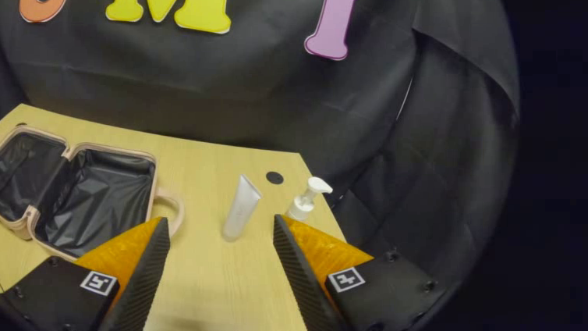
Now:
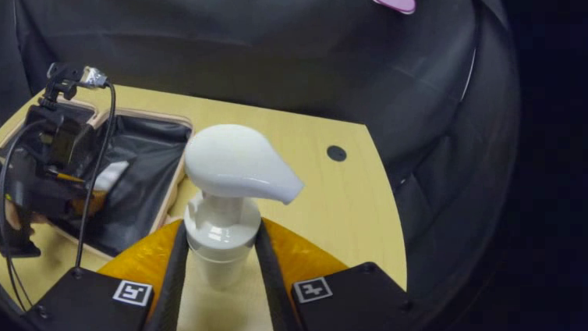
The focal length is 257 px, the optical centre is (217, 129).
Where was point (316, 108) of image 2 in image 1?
[255, 141]
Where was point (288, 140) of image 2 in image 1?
[232, 168]
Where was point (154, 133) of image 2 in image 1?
[120, 166]
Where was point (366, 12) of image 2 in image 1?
[302, 62]
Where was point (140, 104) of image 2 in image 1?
[102, 139]
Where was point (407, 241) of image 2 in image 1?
hidden
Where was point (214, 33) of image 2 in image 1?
[170, 77]
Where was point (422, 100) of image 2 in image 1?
[350, 131]
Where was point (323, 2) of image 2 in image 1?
[266, 52]
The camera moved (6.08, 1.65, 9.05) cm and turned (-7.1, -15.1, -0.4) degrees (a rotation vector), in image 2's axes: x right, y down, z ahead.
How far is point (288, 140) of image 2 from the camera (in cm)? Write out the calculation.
In image 1: (232, 168)
Lens distortion: too large to triangulate
Depth by eye ≈ 58.3 cm
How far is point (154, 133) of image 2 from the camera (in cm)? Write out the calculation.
In image 1: (120, 166)
Lens distortion: too large to triangulate
Depth by eye ≈ 53.1 cm
